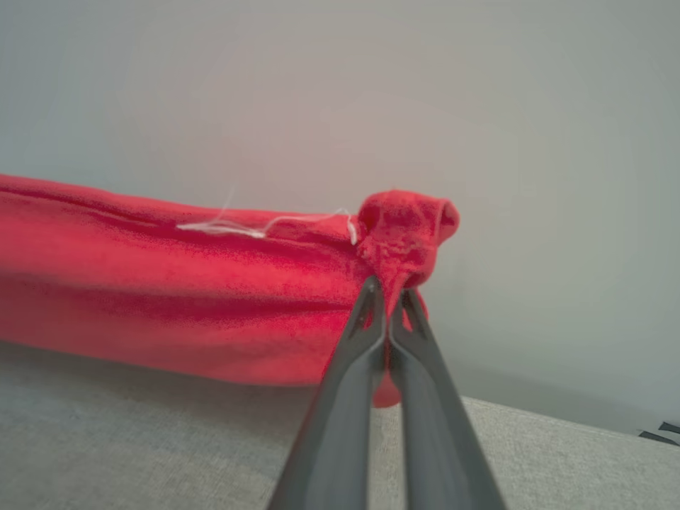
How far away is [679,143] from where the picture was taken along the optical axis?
224 mm

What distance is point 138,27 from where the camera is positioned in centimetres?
31.2

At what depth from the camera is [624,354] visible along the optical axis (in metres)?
0.345

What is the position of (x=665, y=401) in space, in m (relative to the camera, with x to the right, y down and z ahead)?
(0.383, 0.174, 0.366)

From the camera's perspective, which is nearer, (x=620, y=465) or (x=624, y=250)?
(x=620, y=465)

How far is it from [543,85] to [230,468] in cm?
31.1

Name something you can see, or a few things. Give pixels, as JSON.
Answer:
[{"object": "garment", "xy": [134, 283]}]

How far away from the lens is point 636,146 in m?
0.235

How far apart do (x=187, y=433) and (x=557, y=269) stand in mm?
324

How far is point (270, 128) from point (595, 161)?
27.6cm

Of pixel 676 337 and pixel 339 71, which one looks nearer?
pixel 339 71

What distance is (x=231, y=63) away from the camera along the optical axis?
0.994ft

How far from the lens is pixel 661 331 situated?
317 millimetres

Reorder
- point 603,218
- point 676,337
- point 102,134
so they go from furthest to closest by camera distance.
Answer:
point 102,134, point 676,337, point 603,218

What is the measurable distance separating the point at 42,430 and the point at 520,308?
383 mm

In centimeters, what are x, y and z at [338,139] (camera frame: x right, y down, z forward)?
(-0.2, -10.3, 31.1)

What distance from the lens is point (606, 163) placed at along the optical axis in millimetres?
249

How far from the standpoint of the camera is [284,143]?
1.086ft
